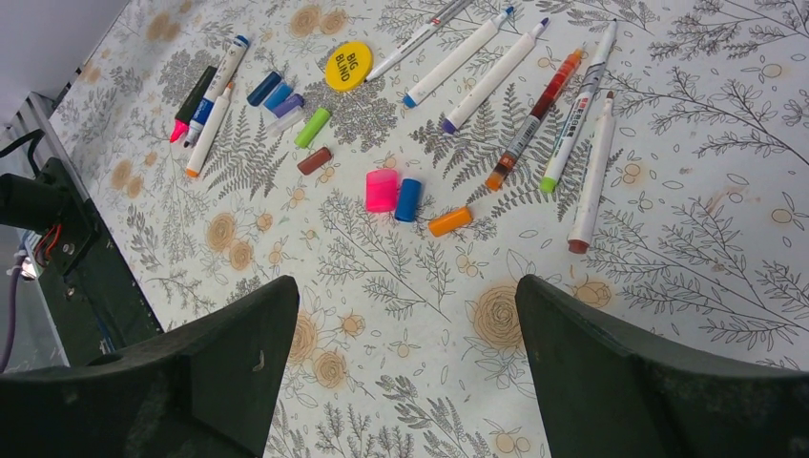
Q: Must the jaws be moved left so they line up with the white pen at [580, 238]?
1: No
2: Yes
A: 1
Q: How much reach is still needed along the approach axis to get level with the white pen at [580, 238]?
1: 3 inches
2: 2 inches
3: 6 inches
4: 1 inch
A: 1
